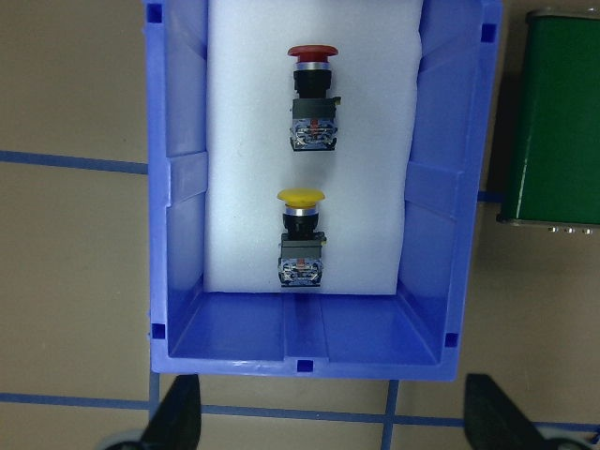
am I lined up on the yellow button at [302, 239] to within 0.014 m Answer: no
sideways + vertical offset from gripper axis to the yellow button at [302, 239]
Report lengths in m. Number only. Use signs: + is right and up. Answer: [-0.014, 0.025]
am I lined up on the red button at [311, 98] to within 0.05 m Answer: no
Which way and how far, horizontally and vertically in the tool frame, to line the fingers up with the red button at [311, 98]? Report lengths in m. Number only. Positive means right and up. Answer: [-0.007, 0.134]
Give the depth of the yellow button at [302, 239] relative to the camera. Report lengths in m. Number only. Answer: 0.350
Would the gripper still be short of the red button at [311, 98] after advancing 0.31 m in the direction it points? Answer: no
